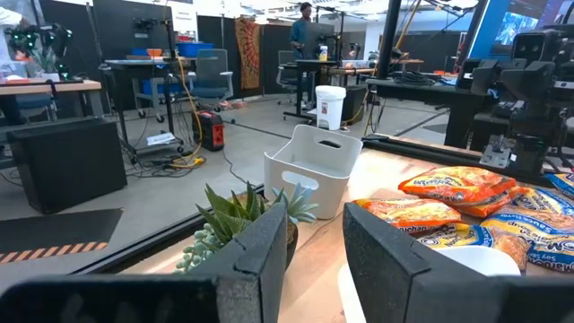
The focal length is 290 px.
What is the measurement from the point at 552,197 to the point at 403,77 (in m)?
0.85

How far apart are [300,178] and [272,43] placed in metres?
5.40

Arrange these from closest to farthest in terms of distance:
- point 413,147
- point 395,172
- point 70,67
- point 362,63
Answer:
1. point 395,172
2. point 413,147
3. point 70,67
4. point 362,63

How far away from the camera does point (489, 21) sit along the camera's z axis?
33.34 inches

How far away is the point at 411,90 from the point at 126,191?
2.22 metres

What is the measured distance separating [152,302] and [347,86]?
195.21 inches

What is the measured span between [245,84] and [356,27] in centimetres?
219.7

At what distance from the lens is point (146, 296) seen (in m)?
0.04

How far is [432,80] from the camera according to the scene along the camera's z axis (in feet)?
3.77

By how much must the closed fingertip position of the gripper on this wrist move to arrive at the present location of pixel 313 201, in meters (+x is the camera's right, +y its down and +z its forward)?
(0.026, 0.037, 0.330)

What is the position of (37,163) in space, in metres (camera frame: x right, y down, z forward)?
(-1.607, -0.004, 1.830)

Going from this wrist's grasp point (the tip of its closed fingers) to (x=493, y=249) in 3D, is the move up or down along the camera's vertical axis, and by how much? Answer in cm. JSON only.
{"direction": "down", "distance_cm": 7.1}

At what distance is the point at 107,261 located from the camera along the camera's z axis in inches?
13.45

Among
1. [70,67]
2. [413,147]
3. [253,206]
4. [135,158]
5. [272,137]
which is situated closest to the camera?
[253,206]

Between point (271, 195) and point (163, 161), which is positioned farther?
point (163, 161)

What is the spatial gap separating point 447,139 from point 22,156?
2.38 metres

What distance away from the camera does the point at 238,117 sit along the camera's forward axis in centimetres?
478.1

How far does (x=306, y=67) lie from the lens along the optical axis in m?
4.41

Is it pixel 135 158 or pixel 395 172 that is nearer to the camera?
pixel 395 172

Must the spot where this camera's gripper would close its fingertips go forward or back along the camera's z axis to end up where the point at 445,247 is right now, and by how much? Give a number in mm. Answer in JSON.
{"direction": "forward", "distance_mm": 229}

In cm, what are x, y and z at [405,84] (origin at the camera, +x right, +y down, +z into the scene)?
(45.4, -31.1, 113.2)

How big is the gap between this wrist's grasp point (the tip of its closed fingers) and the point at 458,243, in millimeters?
316

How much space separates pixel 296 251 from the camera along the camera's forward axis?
377mm

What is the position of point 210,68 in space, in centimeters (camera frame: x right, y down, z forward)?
(-110.5, -133.2, 403.5)

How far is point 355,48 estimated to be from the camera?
16.035 ft

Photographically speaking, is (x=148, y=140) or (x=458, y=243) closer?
(x=458, y=243)

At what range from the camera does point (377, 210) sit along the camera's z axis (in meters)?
0.42
